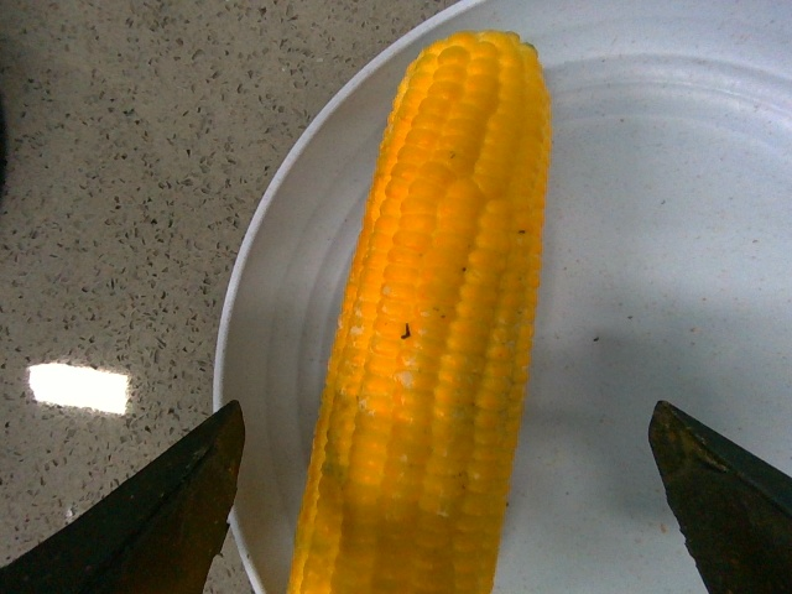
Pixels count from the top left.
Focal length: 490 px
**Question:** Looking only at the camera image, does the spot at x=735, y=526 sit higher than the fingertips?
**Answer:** no

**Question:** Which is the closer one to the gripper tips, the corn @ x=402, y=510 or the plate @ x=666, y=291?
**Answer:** corn

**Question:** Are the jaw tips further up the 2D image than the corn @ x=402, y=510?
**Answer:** yes

